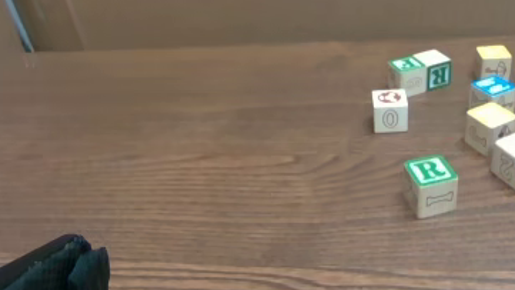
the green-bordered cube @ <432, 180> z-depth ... 32 centimetres
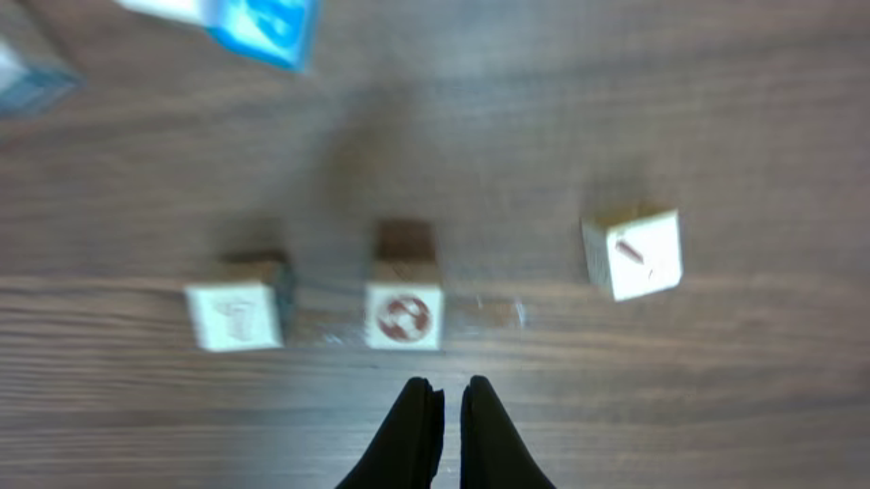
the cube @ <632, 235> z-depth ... 18 centimetres
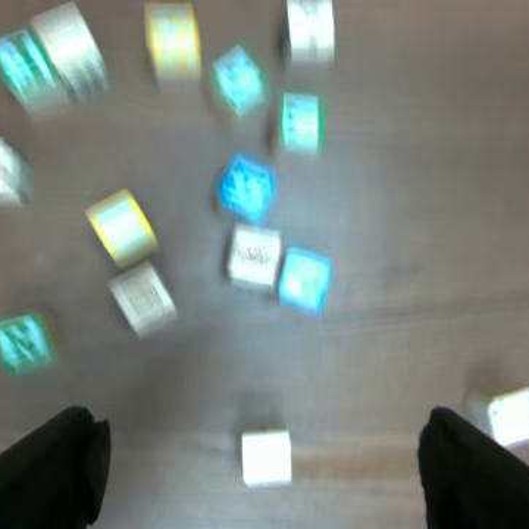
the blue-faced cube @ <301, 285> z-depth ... 31 centimetres
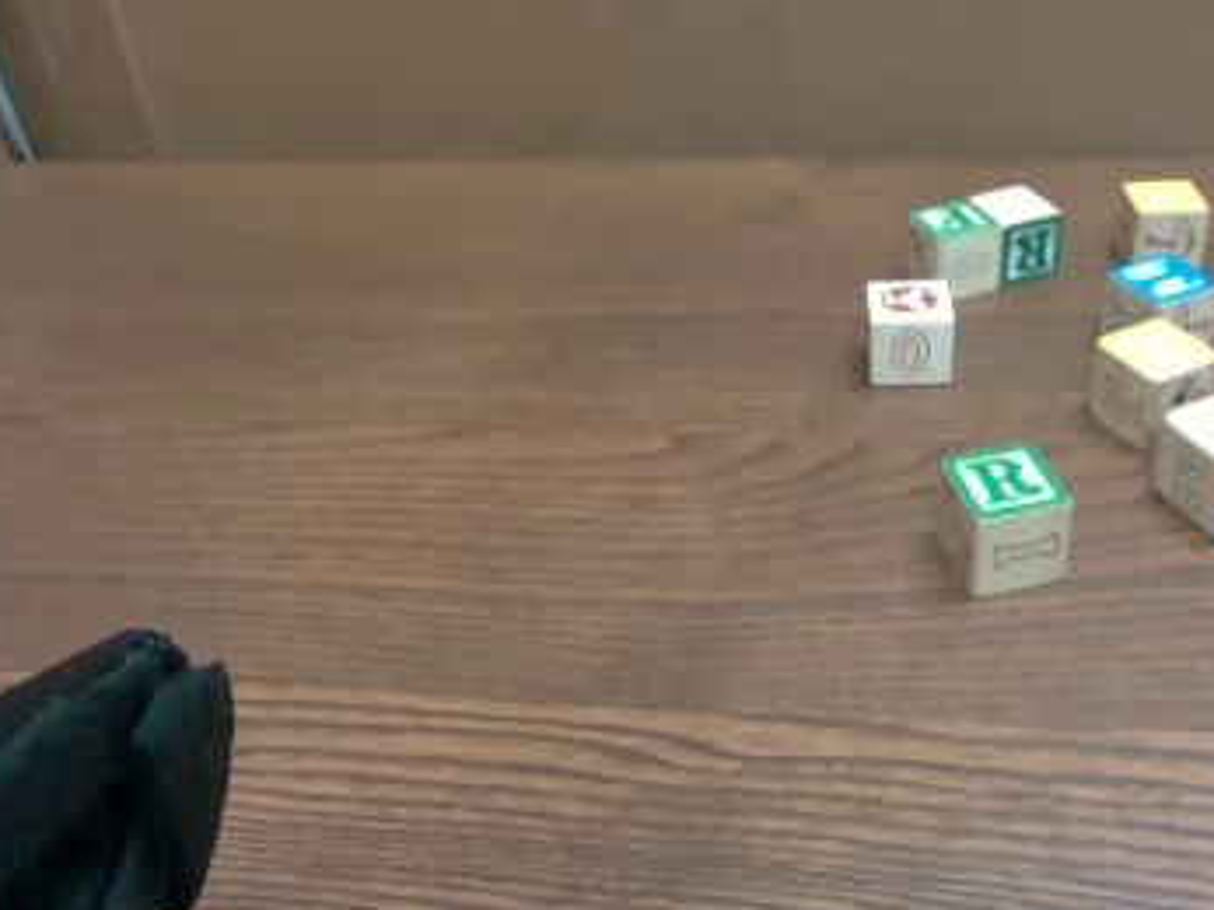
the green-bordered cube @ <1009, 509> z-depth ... 32 centimetres
